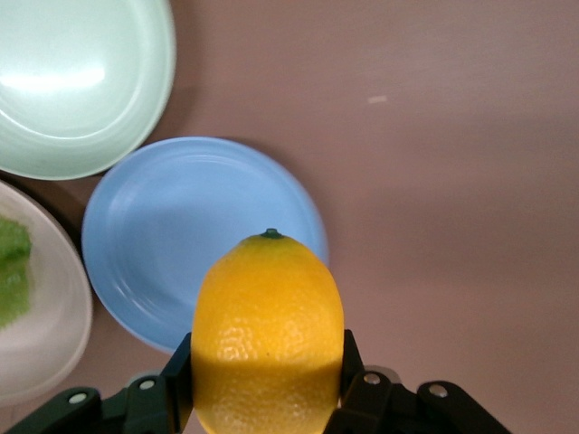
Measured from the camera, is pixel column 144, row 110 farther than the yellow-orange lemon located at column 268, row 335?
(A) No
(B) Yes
B
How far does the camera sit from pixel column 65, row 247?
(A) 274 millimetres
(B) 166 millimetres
A
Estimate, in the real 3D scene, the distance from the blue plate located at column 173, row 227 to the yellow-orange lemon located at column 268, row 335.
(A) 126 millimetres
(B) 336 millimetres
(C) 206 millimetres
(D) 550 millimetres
C
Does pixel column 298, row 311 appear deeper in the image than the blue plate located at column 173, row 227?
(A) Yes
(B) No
B
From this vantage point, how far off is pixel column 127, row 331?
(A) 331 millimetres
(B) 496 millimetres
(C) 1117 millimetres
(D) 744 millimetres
A
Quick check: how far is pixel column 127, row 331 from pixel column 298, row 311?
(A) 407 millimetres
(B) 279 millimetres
B
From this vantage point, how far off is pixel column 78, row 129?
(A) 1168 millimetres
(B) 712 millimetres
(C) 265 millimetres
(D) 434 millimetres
C
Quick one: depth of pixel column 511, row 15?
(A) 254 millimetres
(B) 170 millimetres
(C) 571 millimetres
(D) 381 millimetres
A
